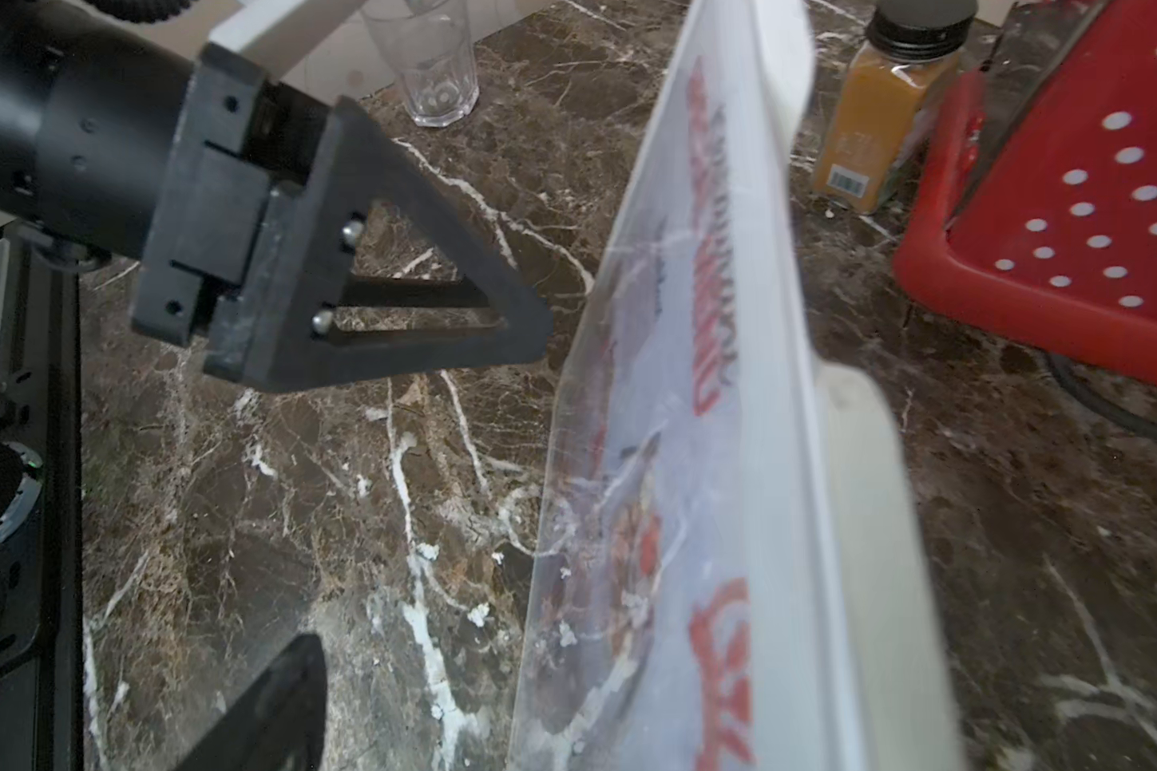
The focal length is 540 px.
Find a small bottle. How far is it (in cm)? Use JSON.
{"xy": [900, 77], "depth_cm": 26.7}
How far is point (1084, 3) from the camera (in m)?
0.203
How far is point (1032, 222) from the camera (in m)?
0.227
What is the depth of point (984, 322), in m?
0.263
